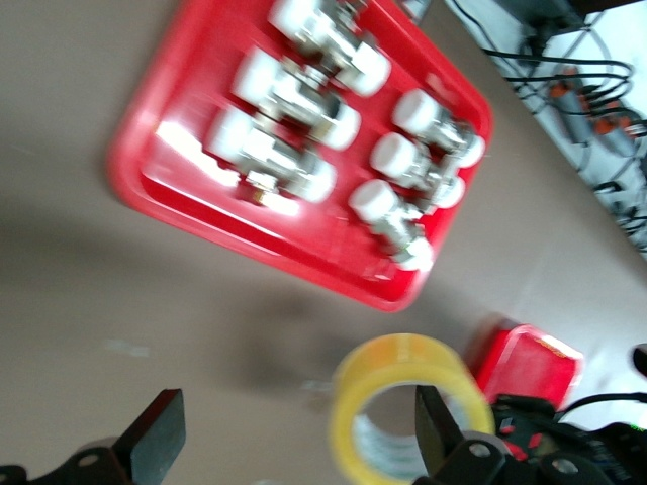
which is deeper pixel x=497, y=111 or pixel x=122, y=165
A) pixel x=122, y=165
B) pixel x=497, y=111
B
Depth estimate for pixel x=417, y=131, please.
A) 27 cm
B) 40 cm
B
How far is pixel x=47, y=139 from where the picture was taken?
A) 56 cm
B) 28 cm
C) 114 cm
B
